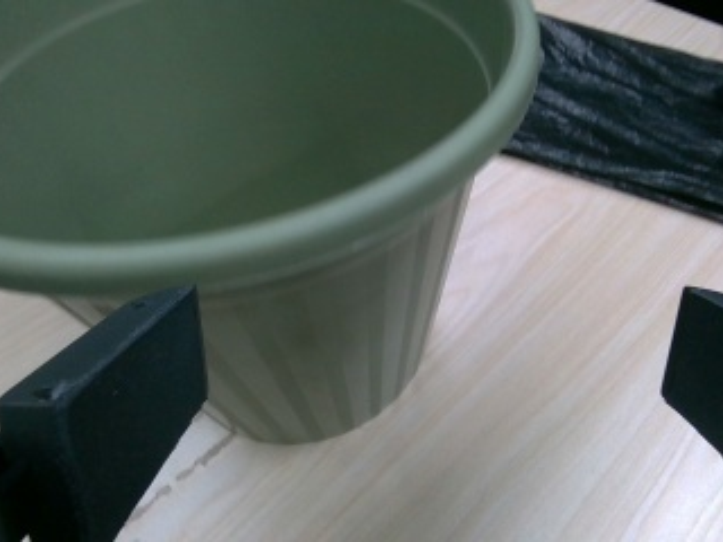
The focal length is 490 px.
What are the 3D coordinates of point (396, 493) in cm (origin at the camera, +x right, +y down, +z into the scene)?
(1.9, 11.8, 25.9)

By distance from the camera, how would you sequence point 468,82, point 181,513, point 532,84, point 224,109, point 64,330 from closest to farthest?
point 532,84, point 468,82, point 181,513, point 224,109, point 64,330

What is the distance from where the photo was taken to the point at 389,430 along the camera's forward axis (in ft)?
0.915

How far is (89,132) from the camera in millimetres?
255

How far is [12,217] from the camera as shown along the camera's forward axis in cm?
20.6

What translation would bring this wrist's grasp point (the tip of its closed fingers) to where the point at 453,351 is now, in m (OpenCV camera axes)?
(0.041, 0.043, 0.191)

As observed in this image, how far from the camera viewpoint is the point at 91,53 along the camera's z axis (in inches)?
9.64

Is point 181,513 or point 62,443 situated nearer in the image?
point 62,443

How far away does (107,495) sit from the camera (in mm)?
65

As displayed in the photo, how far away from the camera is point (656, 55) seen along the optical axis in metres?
0.472

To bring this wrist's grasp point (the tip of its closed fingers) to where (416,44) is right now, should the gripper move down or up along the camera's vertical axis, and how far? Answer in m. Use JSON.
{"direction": "up", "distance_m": 0.118}

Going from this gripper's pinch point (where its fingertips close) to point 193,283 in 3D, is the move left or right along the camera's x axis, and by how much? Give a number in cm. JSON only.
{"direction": "left", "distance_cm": 5.3}

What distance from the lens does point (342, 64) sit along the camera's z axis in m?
0.277

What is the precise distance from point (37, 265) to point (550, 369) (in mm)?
266

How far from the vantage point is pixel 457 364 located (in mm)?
298

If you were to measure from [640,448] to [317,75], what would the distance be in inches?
10.99

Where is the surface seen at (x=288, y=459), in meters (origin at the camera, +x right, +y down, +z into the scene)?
(-0.040, 0.105, 0.274)

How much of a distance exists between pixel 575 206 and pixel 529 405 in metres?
0.168

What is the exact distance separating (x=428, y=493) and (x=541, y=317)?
132 mm

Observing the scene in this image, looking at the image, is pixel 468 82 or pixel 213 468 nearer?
pixel 468 82

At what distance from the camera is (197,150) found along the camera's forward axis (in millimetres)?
305

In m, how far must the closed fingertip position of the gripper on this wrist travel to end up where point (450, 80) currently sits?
0.150

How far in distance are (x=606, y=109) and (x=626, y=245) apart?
0.513ft

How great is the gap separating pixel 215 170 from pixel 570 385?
0.256m

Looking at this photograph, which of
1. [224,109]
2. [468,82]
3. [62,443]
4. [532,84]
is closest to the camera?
[62,443]

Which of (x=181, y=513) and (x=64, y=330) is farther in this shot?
(x=64, y=330)

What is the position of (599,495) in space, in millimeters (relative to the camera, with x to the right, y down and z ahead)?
(125, 118, 249)
